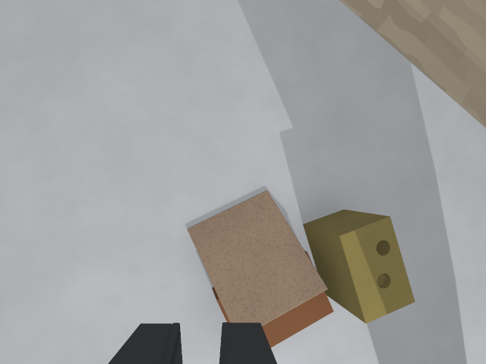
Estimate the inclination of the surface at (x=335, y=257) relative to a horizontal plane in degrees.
90
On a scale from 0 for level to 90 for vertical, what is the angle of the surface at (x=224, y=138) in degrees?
0
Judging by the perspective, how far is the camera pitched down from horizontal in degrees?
79
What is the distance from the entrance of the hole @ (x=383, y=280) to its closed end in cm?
0.7
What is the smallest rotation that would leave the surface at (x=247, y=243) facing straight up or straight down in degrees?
31
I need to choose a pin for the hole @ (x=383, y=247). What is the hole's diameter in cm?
1.2
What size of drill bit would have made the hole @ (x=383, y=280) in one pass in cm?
1.2
